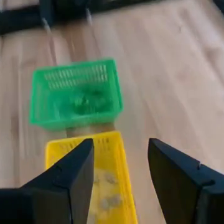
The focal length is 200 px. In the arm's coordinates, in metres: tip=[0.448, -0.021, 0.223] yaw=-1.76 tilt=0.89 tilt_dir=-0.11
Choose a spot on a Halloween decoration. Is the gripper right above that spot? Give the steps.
Halloween decoration: pixel (106, 190)
Spot straight below the gripper: (127, 194)
Gap right in the picture ~ -0.031 m
Gap up in the picture ~ 0.014 m
Picture right, in the arm's axes = (cos(yaw), sin(yaw)) = (cos(-1.76), sin(-1.76)) = (-0.188, -0.982)
Picture up, in the arm's axes = (-sin(yaw), cos(yaw)) = (0.982, -0.188)
Move = gap right * picture right + gap up * picture up = -0.031 * (-0.188, -0.982) + 0.014 * (0.982, -0.188) = (0.020, 0.028) m
New position = tip + move = (0.448, -0.021) + (0.020, 0.028) = (0.468, 0.007) m
Length of the move = sqrt(0.020**2 + 0.028**2) = 0.034 m
Lined up (within 0.02 m)? 0.034 >= 0.02, so no
